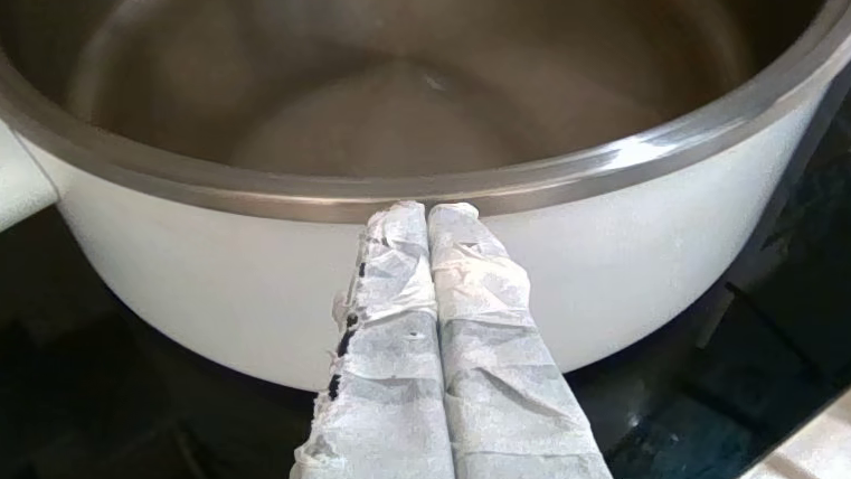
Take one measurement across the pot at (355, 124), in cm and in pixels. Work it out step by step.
Physical span ≈ 23.3 cm
Edge pixels: (7, 124), (805, 124)
Span in pixels = 805 − 7 = 798 px
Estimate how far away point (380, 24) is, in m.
0.368
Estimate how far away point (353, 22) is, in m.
0.367
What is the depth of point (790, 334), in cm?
26.9
